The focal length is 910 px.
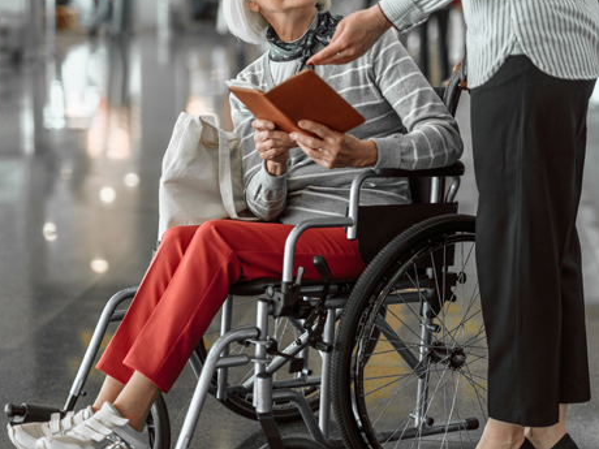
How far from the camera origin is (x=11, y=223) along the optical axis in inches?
170

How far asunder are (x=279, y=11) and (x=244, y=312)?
1398mm

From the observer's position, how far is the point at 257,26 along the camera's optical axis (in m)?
2.09

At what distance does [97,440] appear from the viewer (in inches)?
65.9

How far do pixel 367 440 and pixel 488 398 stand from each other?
251mm

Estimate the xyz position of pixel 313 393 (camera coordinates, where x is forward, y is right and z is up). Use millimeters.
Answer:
(2319, 35, -430)

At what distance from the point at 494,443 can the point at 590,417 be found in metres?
0.68

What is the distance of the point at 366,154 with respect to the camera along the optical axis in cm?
174

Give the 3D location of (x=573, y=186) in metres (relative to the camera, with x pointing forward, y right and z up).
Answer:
(1.68, 0.51, 0.07)

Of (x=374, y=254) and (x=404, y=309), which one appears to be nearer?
(x=374, y=254)

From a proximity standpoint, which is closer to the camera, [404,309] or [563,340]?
[563,340]

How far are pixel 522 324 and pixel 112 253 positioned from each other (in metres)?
2.47

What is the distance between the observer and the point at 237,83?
165 centimetres

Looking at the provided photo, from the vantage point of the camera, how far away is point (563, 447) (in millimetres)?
1832

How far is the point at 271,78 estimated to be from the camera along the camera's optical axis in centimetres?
210

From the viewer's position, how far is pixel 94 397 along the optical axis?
2.41 meters

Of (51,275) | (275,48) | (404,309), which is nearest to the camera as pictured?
(275,48)

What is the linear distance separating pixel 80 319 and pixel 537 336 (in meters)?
1.81

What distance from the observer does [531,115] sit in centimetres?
159

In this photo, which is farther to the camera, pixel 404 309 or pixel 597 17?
pixel 404 309

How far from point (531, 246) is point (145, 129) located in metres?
5.93

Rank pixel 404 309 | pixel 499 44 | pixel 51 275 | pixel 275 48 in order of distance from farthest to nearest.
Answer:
pixel 51 275
pixel 404 309
pixel 275 48
pixel 499 44

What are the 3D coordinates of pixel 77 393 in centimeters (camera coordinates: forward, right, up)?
(185, -45, -34)
